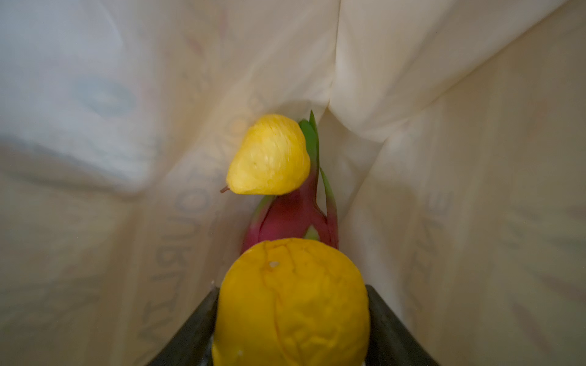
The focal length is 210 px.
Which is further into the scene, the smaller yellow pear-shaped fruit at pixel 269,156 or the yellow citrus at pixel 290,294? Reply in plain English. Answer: I think the smaller yellow pear-shaped fruit.
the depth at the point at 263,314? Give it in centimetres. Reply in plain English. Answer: Somewhere near 6.7 centimetres.
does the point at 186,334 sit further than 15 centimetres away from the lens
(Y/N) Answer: N
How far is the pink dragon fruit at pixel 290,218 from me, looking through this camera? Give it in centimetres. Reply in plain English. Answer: The depth is 15.8 centimetres.
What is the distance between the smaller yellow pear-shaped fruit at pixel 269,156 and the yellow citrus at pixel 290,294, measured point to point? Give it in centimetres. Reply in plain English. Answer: About 7.8 centimetres.
